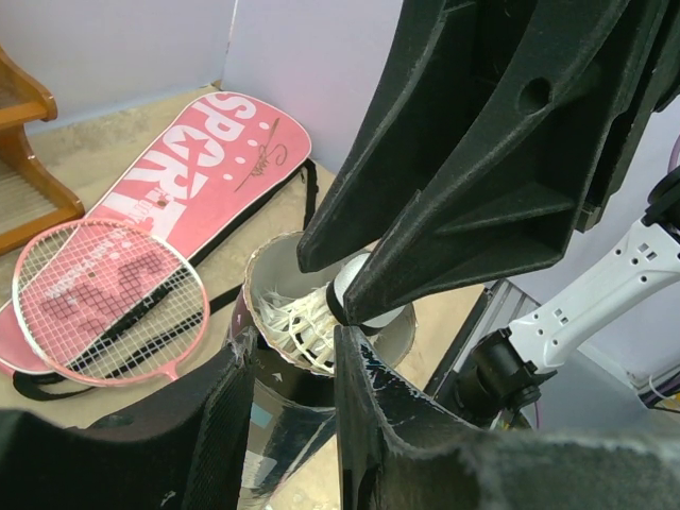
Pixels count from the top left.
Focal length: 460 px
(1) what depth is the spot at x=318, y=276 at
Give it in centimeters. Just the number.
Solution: 17
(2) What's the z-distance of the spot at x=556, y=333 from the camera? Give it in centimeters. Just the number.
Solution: 50
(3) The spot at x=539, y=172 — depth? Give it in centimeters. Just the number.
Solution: 15
